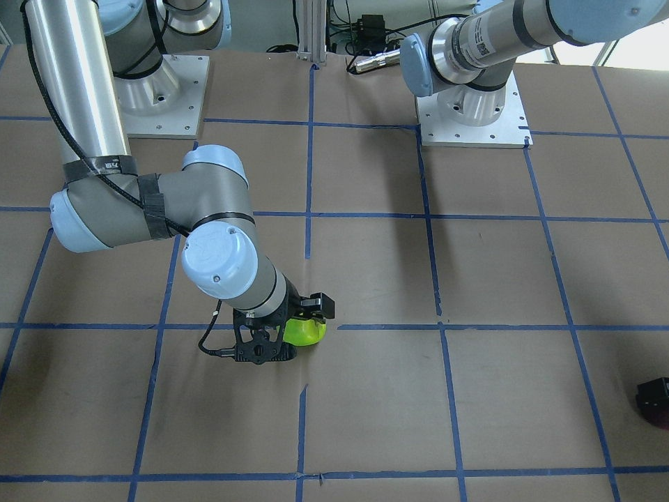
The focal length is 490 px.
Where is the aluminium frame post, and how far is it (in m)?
(312, 47), 1.160 m
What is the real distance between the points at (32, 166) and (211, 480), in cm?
73.4
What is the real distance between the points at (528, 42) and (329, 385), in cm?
60.5
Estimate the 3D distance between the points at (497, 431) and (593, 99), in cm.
84.2
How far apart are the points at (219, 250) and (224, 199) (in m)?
0.08
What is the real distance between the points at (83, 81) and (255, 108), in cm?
58.6
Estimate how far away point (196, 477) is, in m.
0.73
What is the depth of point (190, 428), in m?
0.76
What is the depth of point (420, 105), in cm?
111.9
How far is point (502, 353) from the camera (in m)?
0.84
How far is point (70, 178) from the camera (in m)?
0.55
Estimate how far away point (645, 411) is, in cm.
78.1
